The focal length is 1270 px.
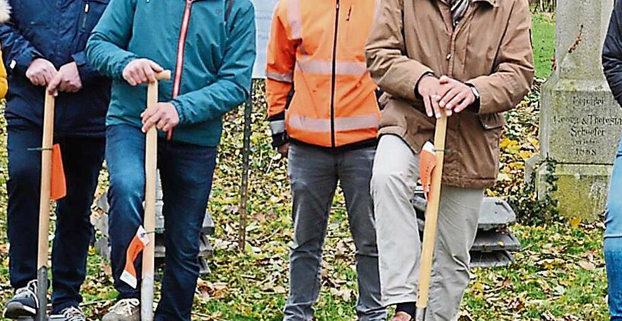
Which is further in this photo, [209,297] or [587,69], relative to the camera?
[587,69]

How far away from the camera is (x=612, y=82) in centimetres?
507

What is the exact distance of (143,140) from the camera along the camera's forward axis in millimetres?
5039

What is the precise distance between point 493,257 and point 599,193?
135cm

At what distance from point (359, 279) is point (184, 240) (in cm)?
102

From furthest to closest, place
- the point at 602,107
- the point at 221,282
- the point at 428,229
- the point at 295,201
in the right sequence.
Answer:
the point at 602,107 → the point at 221,282 → the point at 295,201 → the point at 428,229

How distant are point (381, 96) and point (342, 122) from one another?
9.9 inches

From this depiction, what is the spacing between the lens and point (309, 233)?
5717 mm

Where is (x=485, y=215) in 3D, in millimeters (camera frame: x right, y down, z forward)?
(1013, 322, 7413)

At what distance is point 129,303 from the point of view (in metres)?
4.85

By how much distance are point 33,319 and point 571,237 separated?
408cm

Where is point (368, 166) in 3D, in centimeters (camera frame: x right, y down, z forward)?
(25, 3, 558)

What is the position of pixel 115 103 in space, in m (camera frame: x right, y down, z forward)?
(-0.78, -0.23, 5.05)

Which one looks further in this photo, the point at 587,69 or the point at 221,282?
the point at 587,69

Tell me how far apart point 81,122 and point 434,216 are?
5.19ft

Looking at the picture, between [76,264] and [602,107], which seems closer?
[76,264]

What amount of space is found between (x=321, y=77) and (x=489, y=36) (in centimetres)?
86

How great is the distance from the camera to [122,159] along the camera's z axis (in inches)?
196

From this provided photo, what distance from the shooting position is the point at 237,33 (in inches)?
201

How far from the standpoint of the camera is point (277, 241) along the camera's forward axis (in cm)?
791

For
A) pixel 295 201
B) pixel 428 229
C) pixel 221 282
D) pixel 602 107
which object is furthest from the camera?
pixel 602 107

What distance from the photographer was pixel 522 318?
641 cm

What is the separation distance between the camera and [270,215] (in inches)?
338
